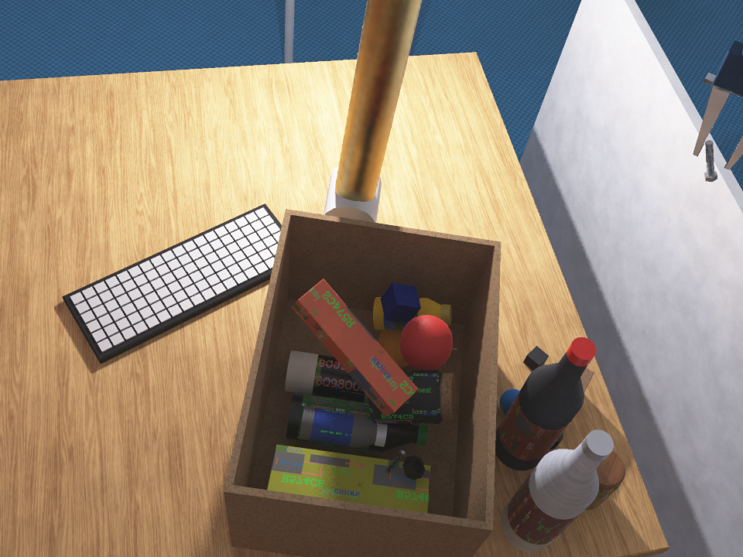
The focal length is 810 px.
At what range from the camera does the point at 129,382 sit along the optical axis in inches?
46.79

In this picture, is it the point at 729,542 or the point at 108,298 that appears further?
the point at 729,542

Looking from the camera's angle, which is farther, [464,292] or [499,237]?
[499,237]

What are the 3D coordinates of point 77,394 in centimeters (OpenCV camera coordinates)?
(-42.2, 16.6, 117.0)

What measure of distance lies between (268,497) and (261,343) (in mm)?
193

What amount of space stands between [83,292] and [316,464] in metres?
0.471

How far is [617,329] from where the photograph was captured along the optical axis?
5.344ft

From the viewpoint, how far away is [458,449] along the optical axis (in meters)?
1.162

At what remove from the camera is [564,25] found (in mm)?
3007

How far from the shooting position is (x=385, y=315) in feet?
3.739

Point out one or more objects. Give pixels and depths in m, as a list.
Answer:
- bolt [710,162]: 1.082 m

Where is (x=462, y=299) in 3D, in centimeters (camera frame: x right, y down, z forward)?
(13.8, 3.2, 123.8)

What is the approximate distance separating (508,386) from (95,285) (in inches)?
25.67

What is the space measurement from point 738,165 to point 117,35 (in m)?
2.117

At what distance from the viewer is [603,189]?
162.0 centimetres

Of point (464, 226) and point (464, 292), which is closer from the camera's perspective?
point (464, 292)

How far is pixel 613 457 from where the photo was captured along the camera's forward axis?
3.598ft

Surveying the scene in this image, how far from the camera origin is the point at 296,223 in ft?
3.693
